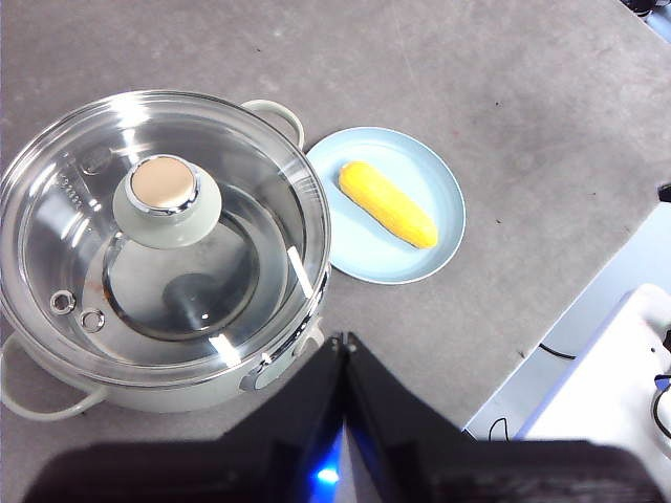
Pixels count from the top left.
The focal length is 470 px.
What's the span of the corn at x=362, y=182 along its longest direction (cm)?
Approximately 13.4 cm.
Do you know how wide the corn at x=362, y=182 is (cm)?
Approximately 4.1 cm.
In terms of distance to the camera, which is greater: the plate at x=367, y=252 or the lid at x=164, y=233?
The plate.
